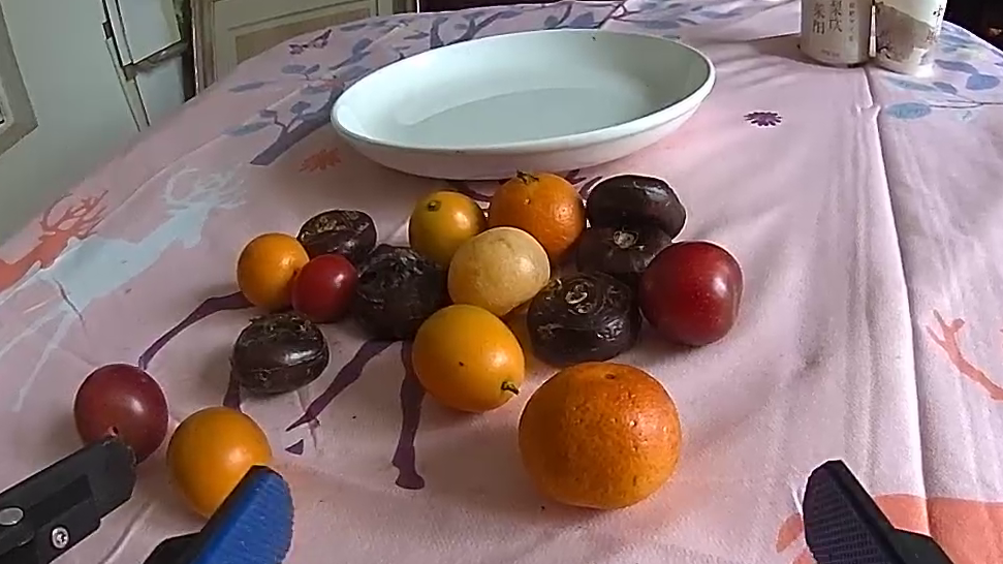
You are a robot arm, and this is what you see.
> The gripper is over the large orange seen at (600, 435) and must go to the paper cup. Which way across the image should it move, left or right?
Right.
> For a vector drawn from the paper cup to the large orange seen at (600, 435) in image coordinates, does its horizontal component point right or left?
Left.
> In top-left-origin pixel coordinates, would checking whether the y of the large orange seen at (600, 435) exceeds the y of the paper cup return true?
Yes.
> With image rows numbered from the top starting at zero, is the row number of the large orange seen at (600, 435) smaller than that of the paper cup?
No.
